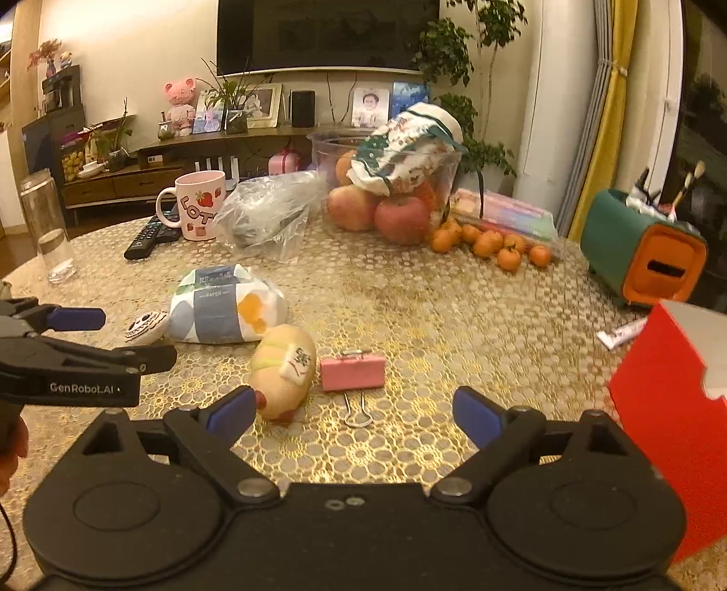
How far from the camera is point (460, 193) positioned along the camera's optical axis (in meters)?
0.554

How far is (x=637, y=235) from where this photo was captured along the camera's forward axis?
1.024 feet

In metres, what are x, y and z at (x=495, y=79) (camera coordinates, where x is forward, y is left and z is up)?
(1.301, -0.700, 1.156)

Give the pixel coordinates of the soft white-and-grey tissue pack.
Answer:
(225, 309)

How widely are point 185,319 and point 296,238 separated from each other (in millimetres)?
205

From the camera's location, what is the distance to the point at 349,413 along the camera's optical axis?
9.78 inches

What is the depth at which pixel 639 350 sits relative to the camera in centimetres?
22.4

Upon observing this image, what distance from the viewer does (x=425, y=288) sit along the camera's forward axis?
396 millimetres

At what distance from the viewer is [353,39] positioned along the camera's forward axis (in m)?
1.327

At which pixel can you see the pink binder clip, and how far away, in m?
[353,373], 0.260 m

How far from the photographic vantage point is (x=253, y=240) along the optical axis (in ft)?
1.407

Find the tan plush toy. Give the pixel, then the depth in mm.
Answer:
[284,378], 223 mm

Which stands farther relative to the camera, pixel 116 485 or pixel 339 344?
pixel 339 344

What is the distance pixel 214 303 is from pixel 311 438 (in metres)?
0.149

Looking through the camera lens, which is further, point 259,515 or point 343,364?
point 343,364

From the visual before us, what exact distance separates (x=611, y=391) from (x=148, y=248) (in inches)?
24.45

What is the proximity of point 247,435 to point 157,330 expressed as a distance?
132mm

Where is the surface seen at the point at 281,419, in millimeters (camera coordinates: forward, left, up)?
(242, 56, -82)

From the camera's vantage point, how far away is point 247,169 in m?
1.710

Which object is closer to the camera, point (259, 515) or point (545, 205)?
point (259, 515)
